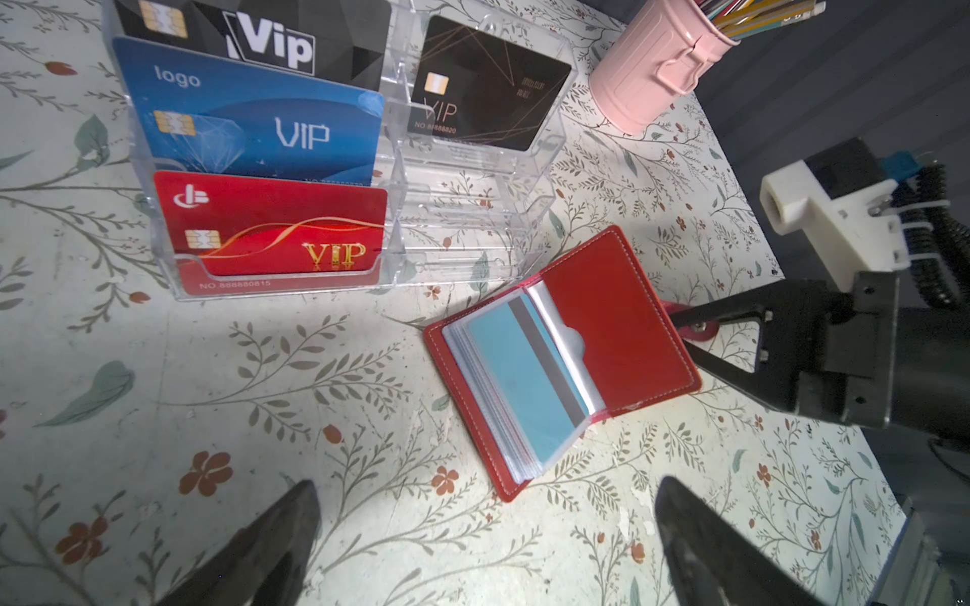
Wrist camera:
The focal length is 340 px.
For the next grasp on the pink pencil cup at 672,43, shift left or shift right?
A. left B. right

B.

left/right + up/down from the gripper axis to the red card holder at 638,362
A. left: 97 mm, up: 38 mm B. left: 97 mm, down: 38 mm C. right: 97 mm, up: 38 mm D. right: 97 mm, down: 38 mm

D.

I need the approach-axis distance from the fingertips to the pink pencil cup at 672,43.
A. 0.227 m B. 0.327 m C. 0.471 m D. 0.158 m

B.

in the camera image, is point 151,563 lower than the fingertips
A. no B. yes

B.

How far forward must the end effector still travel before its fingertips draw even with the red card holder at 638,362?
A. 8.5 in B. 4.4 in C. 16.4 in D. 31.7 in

B.

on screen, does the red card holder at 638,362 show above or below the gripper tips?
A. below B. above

B.

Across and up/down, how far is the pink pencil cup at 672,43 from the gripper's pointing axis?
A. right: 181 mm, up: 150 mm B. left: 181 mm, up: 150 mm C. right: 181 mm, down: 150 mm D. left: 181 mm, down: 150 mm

A.

